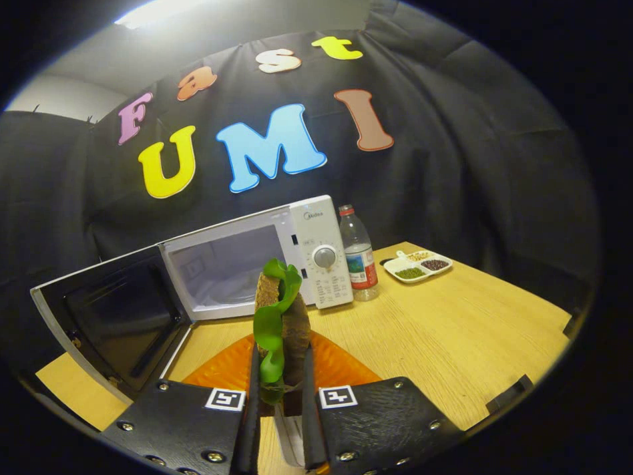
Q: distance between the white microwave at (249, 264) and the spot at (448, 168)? About 0.80 m apart.
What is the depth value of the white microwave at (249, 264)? About 0.65 m from the camera.
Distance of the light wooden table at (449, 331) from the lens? Maybe 0.26 m.
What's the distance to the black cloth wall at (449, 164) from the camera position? Close to 0.65 m.
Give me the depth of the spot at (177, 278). The camera is 0.41 m from the spot at (177, 278).
